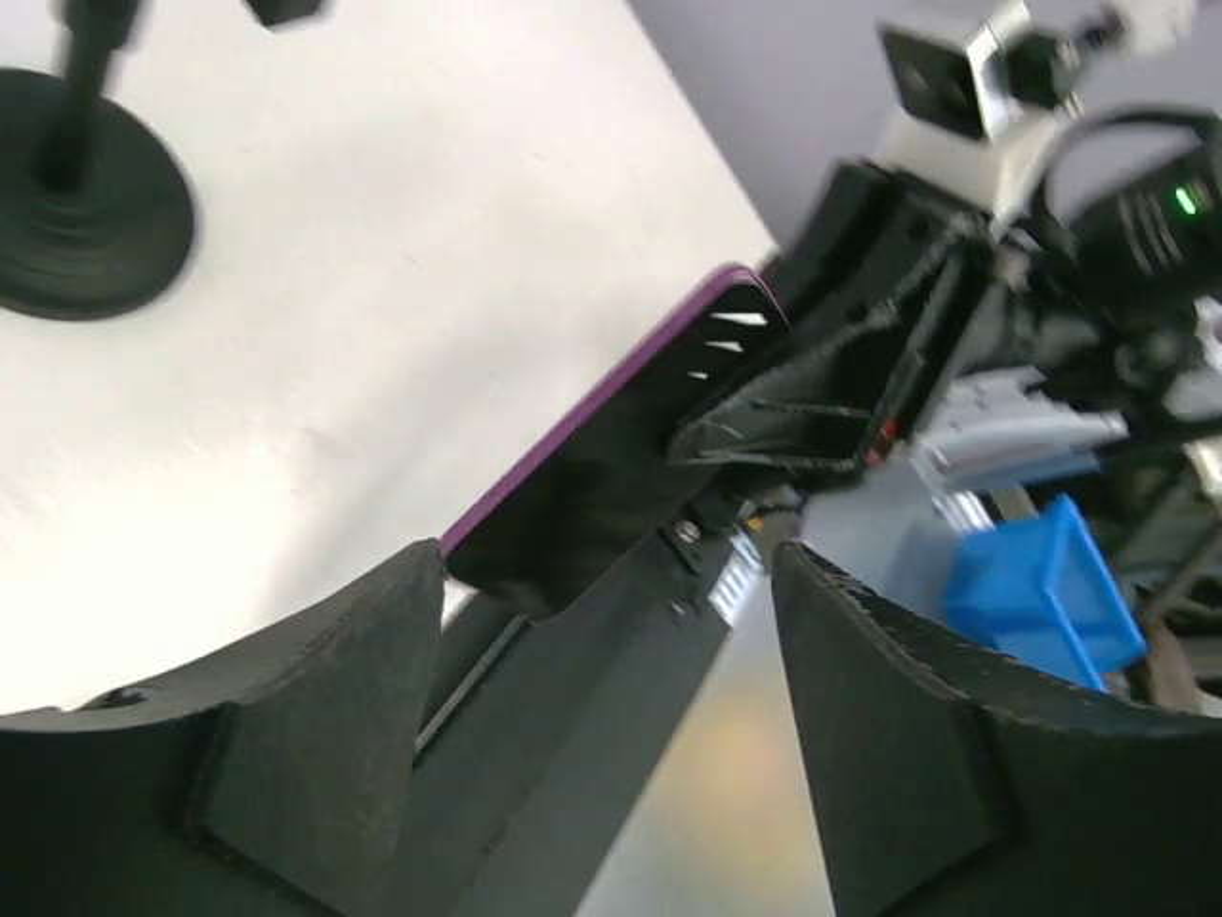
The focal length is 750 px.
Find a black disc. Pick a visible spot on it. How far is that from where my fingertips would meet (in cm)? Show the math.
Where the fingertips would meet: pixel (606, 556), depth ~ 14.9 cm
Black disc: pixel (100, 249), depth ~ 32.3 cm
Ahead = object depth - fingertip depth = 32.3 - 14.9 = 17.4 cm
Right of the fingertips ~ -22.3 cm
Down from the fingertips ~ -11.4 cm
Total distance = sqrt(ahead**2 + right**2 + down**2) = sqrt(17.4**2 + (-22.3)**2 + (-11.4)**2) = 30.5 cm
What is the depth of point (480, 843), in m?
0.384
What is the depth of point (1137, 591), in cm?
261.1
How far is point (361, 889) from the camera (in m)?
0.101
